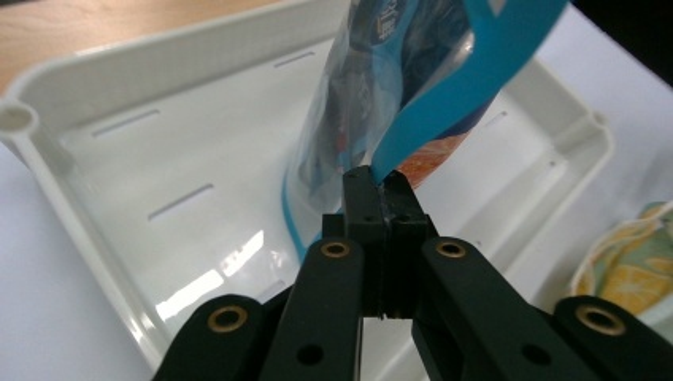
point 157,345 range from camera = 12.6 cm.
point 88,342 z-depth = 14.2 cm.
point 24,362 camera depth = 13.4 cm.
